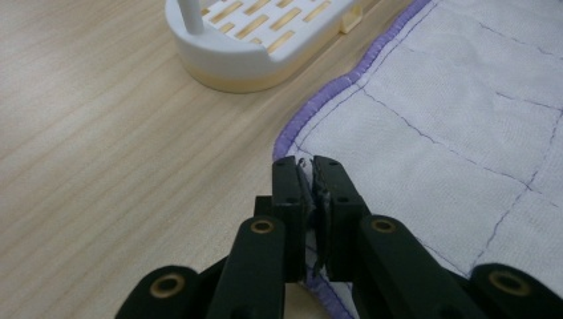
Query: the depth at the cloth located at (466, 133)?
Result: 5.2 in or so.
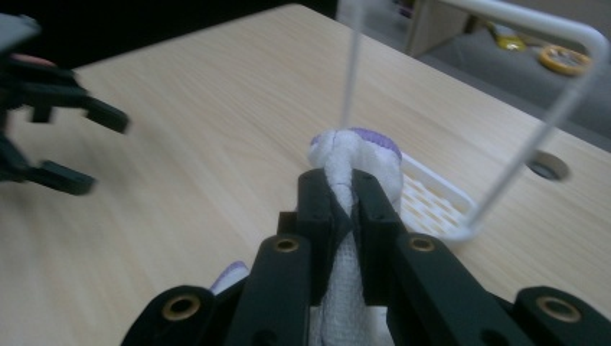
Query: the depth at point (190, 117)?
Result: 15.7 in or so.
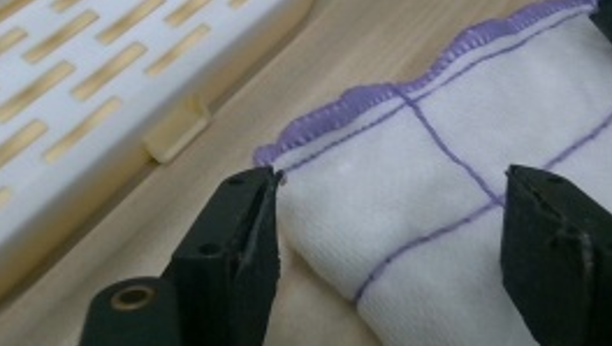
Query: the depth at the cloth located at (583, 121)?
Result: 4.9 in or so.
